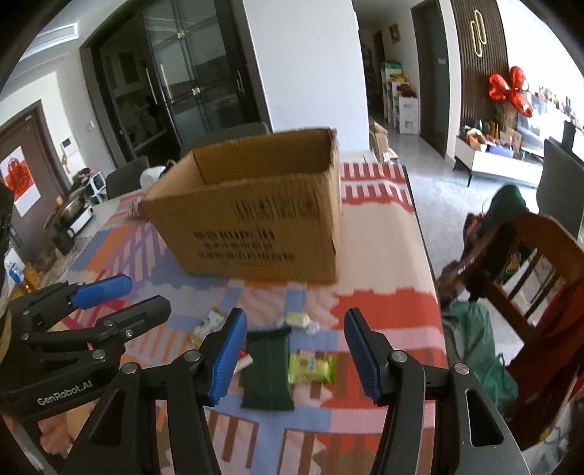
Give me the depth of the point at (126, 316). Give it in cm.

9.8 cm.

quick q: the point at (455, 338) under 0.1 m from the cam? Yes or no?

No.

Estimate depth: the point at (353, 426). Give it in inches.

6.1 in.

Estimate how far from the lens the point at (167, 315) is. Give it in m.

0.127 m.

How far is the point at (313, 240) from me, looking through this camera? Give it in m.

0.223 m.

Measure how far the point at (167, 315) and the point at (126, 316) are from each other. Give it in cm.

3.2 cm.

